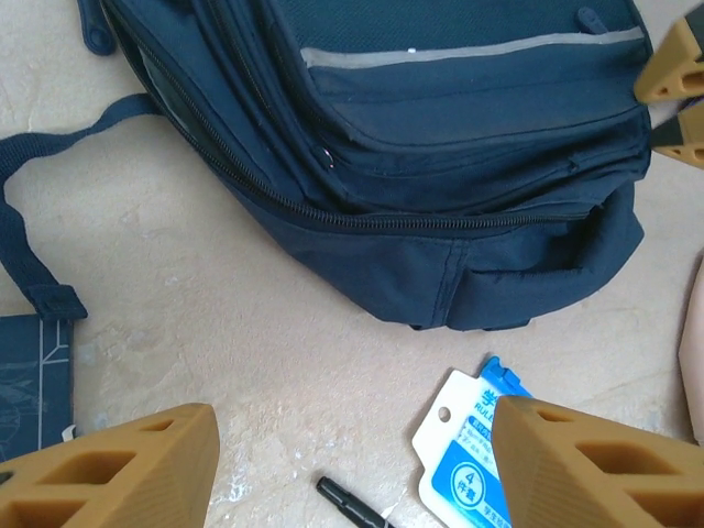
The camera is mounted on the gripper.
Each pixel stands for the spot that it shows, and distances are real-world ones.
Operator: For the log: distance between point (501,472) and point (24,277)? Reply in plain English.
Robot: About 0.187 m apart.
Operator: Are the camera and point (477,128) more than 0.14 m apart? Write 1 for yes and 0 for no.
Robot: 1
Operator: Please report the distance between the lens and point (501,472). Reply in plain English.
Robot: 0.091 m from the camera.
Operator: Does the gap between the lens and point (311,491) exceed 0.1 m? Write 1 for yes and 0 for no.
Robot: 1
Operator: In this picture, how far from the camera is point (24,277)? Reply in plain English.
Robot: Looks like 0.172 m.
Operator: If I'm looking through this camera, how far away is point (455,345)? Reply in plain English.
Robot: Close to 0.238 m.
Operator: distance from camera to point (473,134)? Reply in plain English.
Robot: The depth is 0.201 m.
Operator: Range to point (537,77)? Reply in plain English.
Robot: That's 0.227 m.
